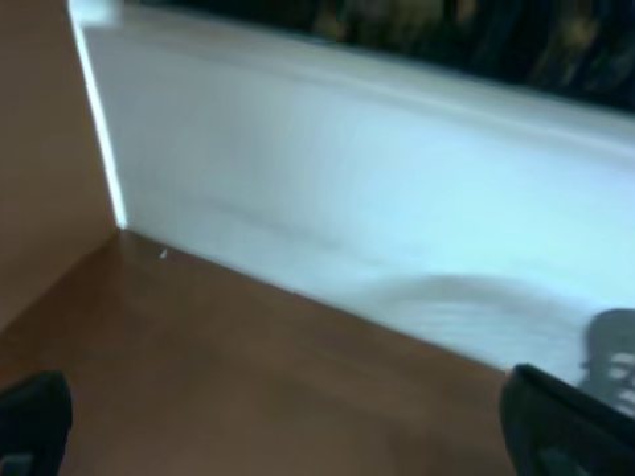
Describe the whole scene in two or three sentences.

A blurry close view shows a flat brown surface meeting a pale upright panel, with a brown panel on the left. Dark gripper fingers show in the two lower corners, and a grey object is partly visible at the right edge. Above the pale panel is a dark area with blurry brownish patches.

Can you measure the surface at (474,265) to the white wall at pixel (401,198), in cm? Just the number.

13.4

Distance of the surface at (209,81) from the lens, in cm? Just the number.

55.5

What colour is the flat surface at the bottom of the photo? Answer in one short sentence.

The surface is brown.

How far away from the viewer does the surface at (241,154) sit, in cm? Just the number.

60.8

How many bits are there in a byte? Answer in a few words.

Eight bits.

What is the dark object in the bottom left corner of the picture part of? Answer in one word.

Gripper

